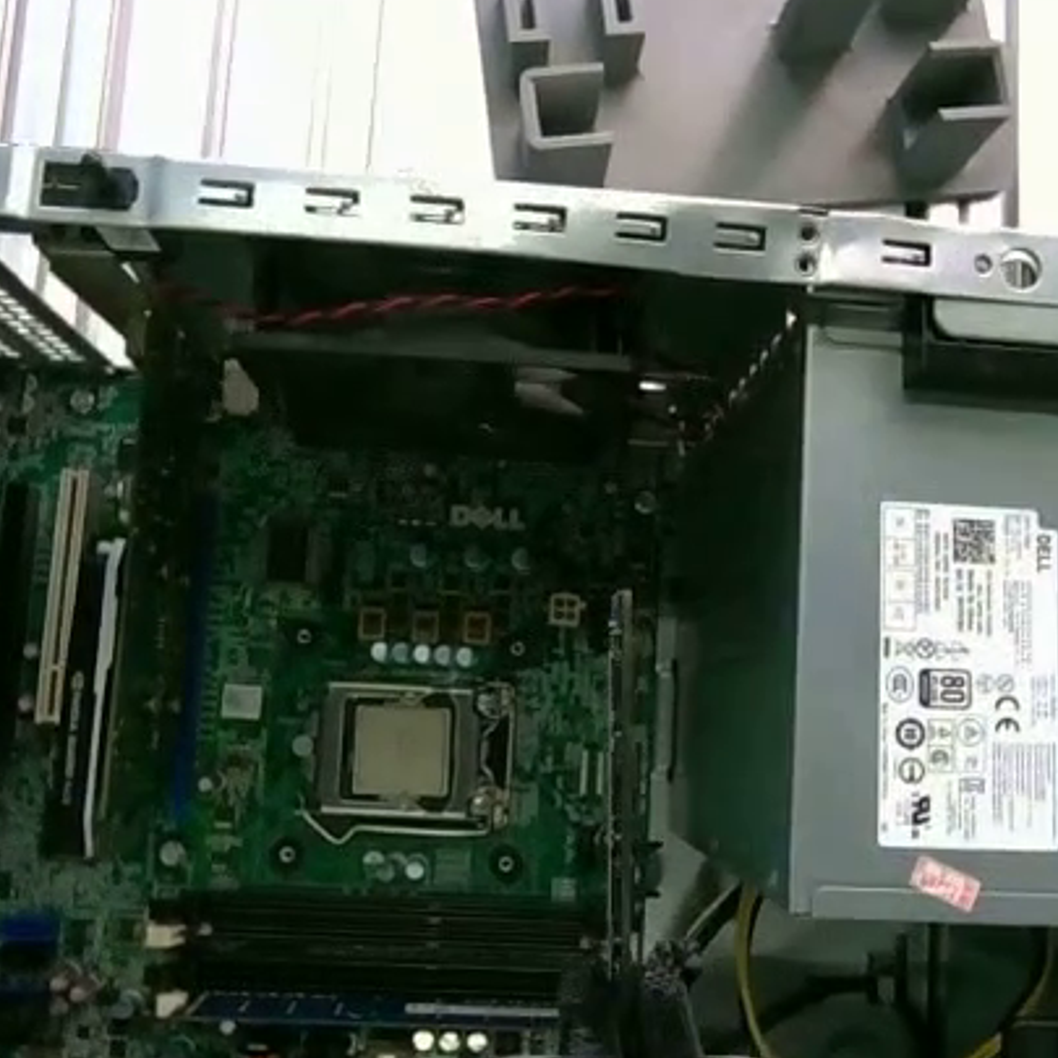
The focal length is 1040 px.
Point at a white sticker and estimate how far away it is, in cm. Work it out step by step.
Pixel: (970, 573)
Edges: (969, 508), (969, 847)
Apparent size = 847 - 508 = 339 px
Actual size ≈ 7.6 cm
Depth = focal length * actual size / apparent size = 1040 * 7.6 / 339 = 23.3 cm
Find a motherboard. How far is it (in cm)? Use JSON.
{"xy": [291, 722], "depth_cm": 35.8}
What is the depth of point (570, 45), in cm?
40.1
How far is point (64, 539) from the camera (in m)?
0.345
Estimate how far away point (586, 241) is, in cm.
22.1
